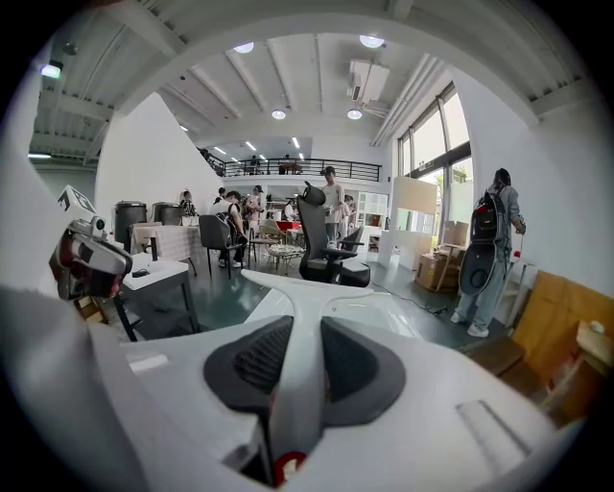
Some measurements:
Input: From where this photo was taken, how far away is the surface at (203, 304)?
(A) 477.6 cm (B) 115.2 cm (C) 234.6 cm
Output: B
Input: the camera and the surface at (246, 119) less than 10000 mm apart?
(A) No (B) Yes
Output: B
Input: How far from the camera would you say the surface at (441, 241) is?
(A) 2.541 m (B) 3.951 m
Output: A
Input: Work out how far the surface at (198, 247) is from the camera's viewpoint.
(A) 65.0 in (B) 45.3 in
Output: A
